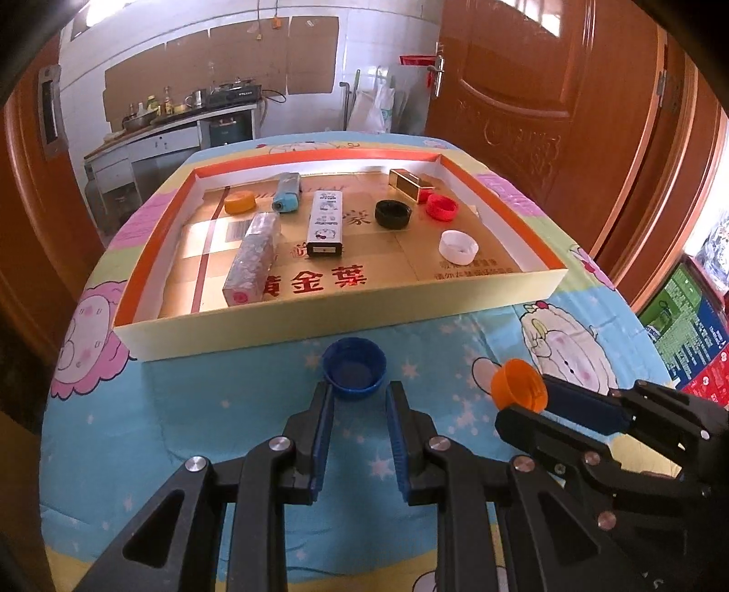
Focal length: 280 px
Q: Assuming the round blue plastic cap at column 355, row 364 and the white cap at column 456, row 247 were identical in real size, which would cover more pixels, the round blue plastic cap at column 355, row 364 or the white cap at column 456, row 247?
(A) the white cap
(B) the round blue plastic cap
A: (B)
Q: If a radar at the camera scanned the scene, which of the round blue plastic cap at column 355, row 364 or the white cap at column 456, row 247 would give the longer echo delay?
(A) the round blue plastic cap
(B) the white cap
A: (B)
